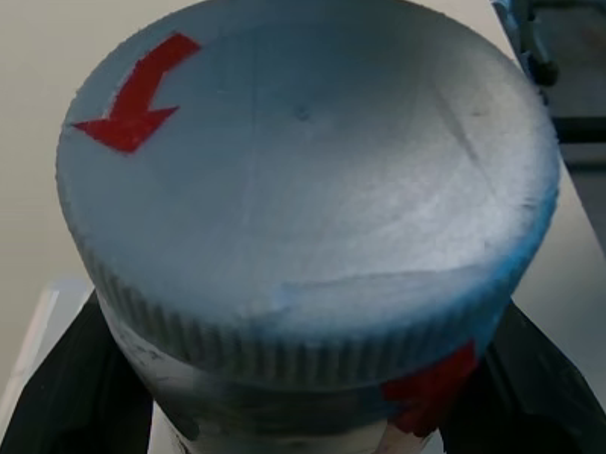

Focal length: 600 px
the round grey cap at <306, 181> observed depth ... 6.7 cm.
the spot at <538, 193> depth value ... 6.8 cm.
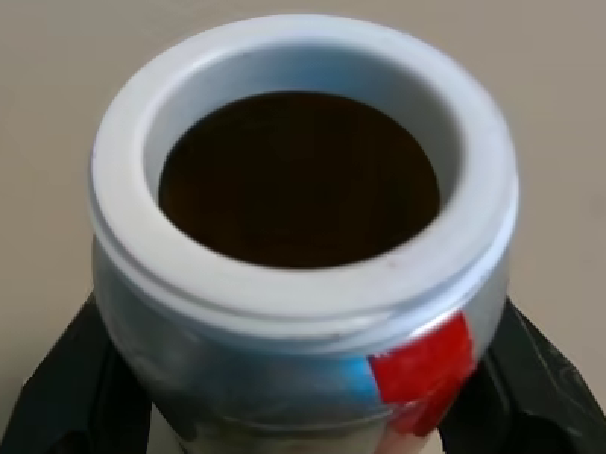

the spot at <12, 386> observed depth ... 16.5 cm.
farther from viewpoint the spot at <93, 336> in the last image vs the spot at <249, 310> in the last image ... The spot at <93, 336> in the last image.
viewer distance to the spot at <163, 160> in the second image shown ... 8.1 cm.
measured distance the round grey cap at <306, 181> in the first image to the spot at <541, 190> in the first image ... 2.6 cm.
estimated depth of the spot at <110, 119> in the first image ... 7.2 cm.
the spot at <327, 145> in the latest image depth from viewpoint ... 9.4 cm.
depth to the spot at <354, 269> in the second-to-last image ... 6.1 cm.
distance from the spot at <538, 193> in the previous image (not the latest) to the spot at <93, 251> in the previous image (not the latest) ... 4.9 cm.
